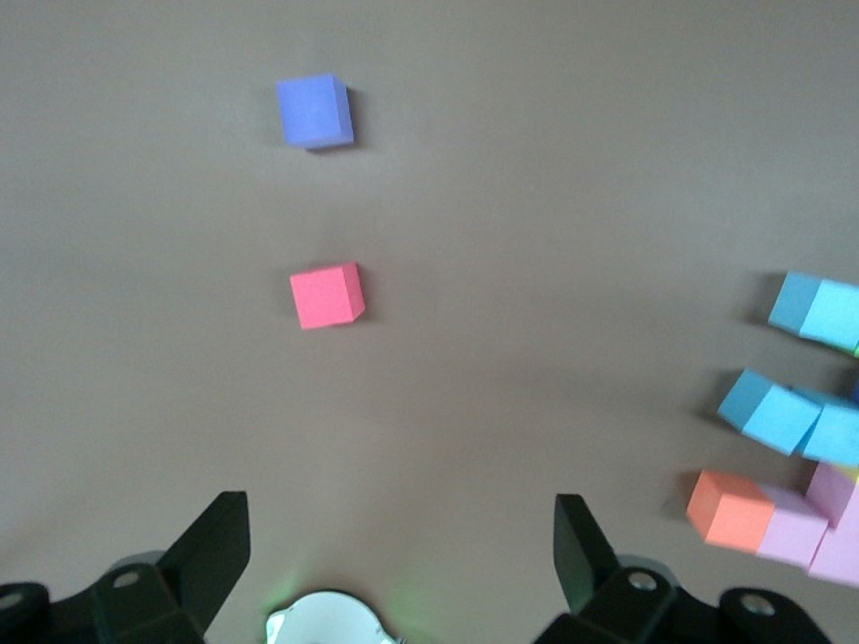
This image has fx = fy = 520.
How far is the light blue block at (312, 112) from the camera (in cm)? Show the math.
Real size ≈ 6.9 cm
Endpoints: (282, 117), (348, 107)
Apparent size = √((348 - 282)² + (117 - 107)²) = 67 px
Distance from the camera = focal length × real size / apparent size = 520 × 6.9 / 67 = 53.6 cm
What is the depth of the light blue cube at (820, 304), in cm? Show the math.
Real size ≈ 6.2 cm
Endpoints: (812, 338), (826, 280)
Apparent size = √((826 - 812)² + (338 - 280)²) = 60 px
Distance from the camera = focal length × real size / apparent size = 520 × 6.2 / 60 = 53.7 cm
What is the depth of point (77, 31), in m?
0.58
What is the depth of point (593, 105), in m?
0.56
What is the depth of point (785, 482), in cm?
64.1
